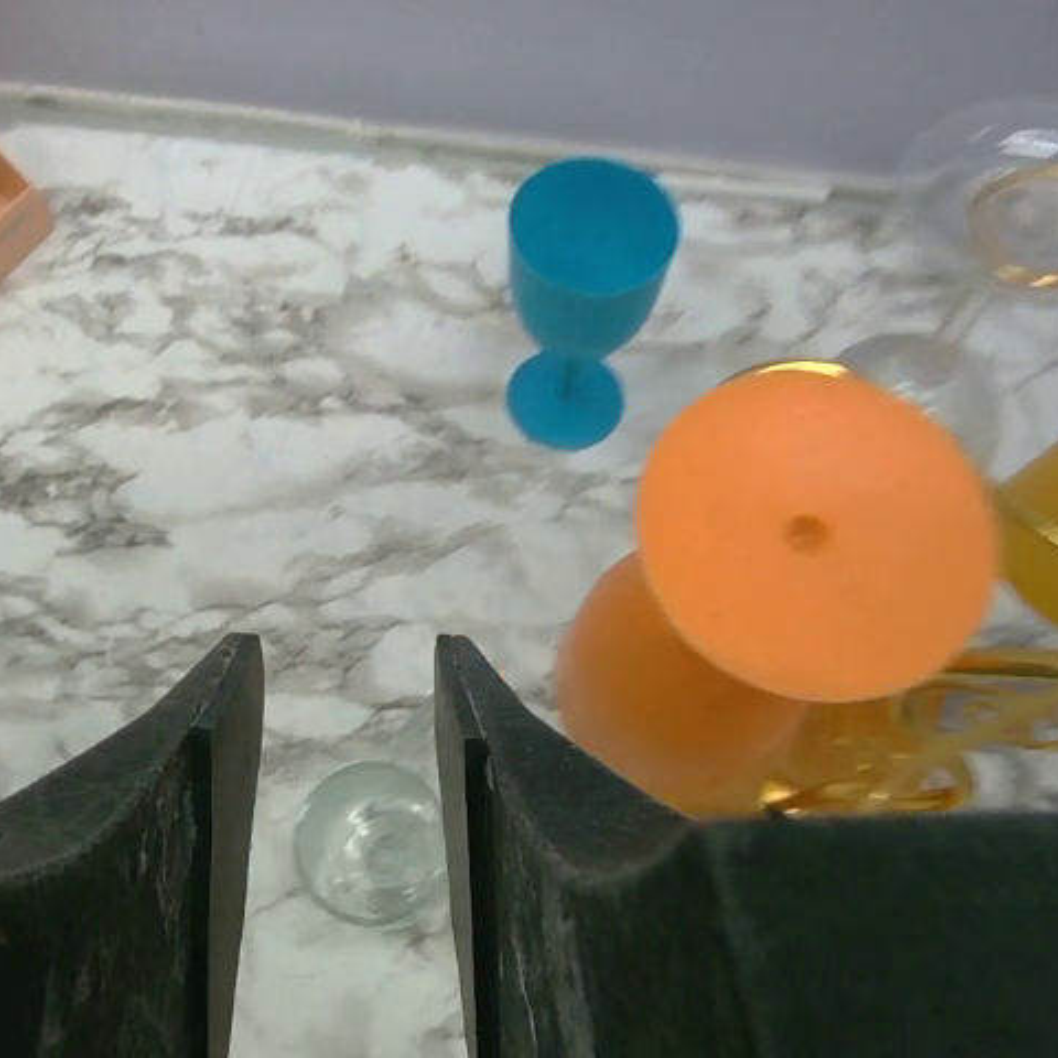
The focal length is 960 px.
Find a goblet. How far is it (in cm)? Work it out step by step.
Position in the image: (591, 210)
Endpoints: (515, 303), (654, 305)
Apparent size = √((654 − 515)² + (305 − 303)²) = 139 px
Real size ≈ 6.8 cm
Depth = focal length × real size ÷ apparent size = 960 × 6.8 ÷ 139 = 47.0 cm
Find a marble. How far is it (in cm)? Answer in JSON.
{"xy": [197, 450], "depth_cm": 61.8}
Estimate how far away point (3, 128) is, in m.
0.75
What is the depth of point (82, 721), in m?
0.55
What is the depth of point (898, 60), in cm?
59.6
